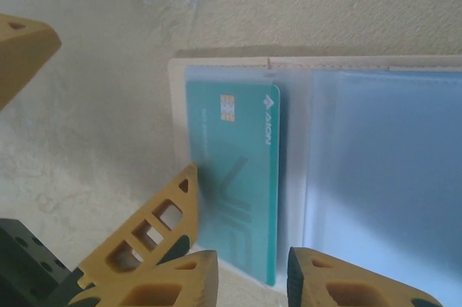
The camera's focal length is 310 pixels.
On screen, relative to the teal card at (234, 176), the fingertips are lower.
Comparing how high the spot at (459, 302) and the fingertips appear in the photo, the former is lower.
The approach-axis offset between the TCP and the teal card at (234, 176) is 4.7 cm.
